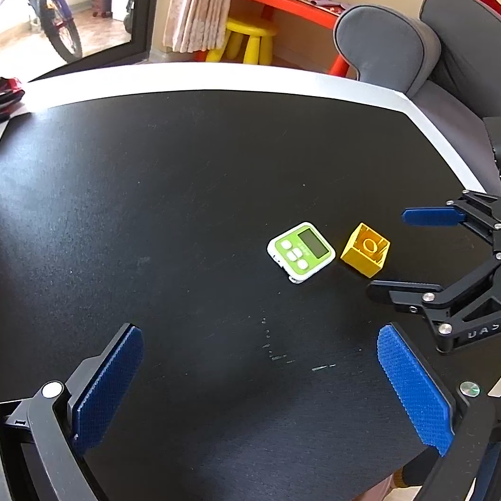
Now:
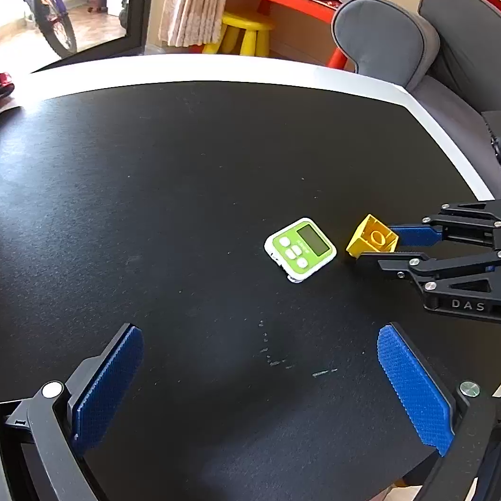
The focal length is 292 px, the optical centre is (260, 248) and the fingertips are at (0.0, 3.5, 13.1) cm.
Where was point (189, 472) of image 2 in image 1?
[190, 465]
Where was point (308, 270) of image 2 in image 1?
[308, 271]
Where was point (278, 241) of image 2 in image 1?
[280, 244]
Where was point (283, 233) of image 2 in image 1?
[285, 237]
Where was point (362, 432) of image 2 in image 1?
[358, 425]
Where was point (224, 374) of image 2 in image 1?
[227, 368]
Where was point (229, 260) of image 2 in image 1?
[233, 262]
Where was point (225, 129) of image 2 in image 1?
[229, 138]
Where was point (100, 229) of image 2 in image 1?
[112, 232]
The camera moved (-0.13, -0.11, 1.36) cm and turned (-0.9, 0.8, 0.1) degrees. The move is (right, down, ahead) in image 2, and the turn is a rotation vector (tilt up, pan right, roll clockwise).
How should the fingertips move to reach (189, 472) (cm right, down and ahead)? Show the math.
In image 1: (190, 465)
Lens distortion: too large to triangulate
Depth by eye ≈ 12.4 cm
Right of the camera ≈ -4.0 cm
Down from the camera ≈ 12.5 cm
From the fingertips = (right, down, depth) - fingertips = (-4.0, 12.5, 12.4) - (0.0, 3.5, 13.1) = (-4.0, 9.0, -0.7) cm
Between the fingers? no
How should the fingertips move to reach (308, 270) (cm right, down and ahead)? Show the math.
In image 1: (308, 271)
Lens distortion: small
With the camera's turn undone = (308, 271) rotated by (0.9, -0.8, -0.1) degrees = (304, 266)
Disparity in x = 304 - 308 = -4 px, too small to triangulate
Depth by eye ≈ 20.3 cm
Right of the camera = (x - centre x) × depth / focal length = (308 - 260) × 20.3 / 292 = 3.3 cm
Down from the camera = (y - centre y) × depth / focal length = (270 - 248) × 20.3 / 292 = 1.5 cm
From the fingertips = (right, down, depth) - fingertips = (3.3, 1.5, 20.3) - (0.0, 3.5, 13.1) = (3.3, -2.0, 7.2) cm
Between the fingers? no
